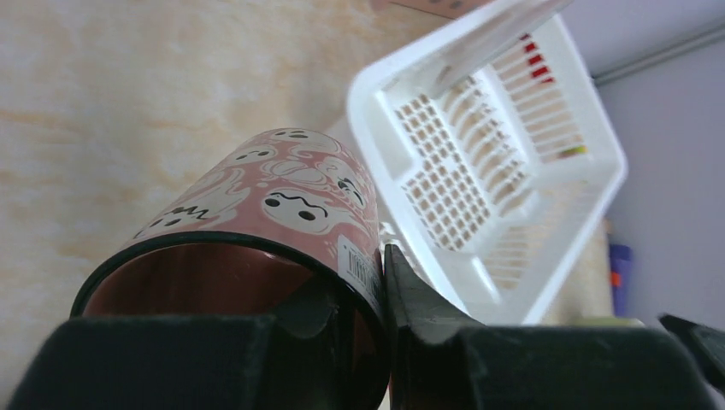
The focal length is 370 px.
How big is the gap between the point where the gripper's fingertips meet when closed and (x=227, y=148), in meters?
0.292

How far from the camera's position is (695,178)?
0.730 m

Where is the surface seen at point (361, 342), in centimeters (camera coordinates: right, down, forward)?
(-0.2, 3.9, 10.4)

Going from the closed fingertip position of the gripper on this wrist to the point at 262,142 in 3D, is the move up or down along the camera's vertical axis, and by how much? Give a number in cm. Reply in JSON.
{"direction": "up", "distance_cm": 4.6}

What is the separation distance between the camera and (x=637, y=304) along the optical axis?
2.604 feet

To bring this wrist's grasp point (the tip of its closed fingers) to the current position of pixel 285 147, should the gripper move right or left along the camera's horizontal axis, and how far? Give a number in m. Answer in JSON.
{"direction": "left", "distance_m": 0.034}

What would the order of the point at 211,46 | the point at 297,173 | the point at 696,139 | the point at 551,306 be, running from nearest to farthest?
the point at 297,173 → the point at 211,46 → the point at 551,306 → the point at 696,139

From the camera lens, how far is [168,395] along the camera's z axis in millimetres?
29

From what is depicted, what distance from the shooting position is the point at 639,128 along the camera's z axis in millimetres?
821

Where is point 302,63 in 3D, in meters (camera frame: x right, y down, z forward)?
(-0.081, -0.172, 0.448)

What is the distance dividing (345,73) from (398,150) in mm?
167

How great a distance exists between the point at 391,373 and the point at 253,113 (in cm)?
37.1

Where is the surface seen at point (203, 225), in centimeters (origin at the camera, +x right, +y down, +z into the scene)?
(-4.1, 0.5, 9.2)

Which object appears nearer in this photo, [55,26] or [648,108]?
[55,26]

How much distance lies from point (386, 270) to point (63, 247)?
12.79 inches

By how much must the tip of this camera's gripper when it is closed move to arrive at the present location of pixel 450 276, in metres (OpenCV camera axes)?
(0.093, 0.061, 0.269)

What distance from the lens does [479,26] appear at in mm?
416

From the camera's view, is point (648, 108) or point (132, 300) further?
point (648, 108)

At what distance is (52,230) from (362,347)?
1.077 feet

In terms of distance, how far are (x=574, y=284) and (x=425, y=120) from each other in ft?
1.476

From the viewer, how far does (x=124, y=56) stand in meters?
0.348

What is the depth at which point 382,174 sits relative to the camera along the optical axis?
1.017 feet

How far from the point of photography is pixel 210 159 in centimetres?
37.7

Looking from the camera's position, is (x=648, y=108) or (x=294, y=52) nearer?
(x=294, y=52)

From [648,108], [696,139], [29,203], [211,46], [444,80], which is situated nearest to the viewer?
[29,203]

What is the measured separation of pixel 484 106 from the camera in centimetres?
60.8

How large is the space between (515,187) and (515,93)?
15.6cm
